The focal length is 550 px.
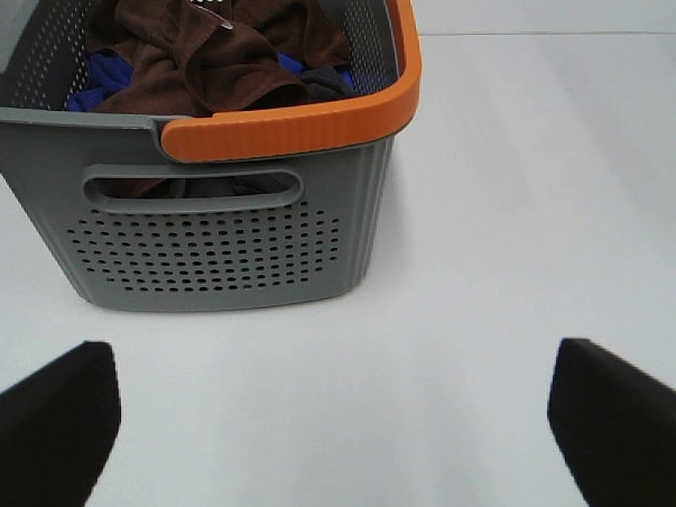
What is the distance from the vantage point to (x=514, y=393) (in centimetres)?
39.3

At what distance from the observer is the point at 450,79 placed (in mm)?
641

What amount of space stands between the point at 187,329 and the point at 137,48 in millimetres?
234

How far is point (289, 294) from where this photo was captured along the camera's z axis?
414 mm

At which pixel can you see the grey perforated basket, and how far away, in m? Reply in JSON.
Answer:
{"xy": [224, 247], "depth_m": 0.357}

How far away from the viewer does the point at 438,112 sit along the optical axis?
1.964ft

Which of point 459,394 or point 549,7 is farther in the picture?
point 549,7

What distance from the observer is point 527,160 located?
0.552m

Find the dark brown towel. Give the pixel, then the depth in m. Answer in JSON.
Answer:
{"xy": [220, 53], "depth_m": 0.411}

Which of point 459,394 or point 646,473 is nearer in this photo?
point 646,473

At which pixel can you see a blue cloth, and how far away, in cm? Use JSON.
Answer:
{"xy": [92, 95], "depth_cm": 44.1}

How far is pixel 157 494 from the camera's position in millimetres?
341

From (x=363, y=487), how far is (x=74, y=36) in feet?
1.398

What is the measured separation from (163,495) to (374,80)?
0.324 m

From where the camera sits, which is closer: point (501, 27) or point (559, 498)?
point (559, 498)

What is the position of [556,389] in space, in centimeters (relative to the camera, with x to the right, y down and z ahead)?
(4.7, 2.9, 12.1)

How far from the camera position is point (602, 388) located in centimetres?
10.3

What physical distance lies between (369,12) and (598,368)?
41.5 centimetres

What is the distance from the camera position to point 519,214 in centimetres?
50.4

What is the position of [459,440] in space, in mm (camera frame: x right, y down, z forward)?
(79, 122, 370)
